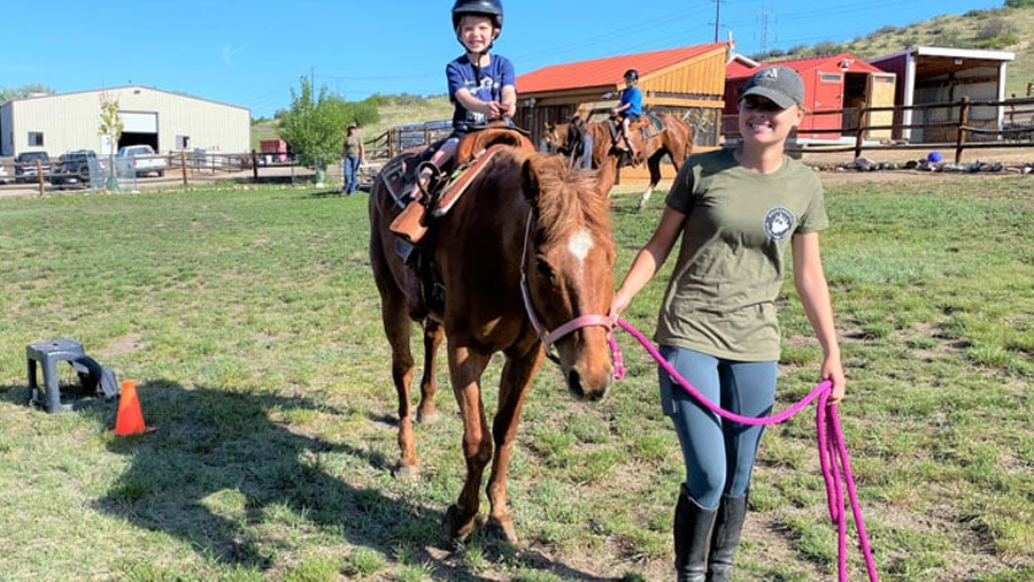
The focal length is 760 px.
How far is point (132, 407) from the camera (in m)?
5.00
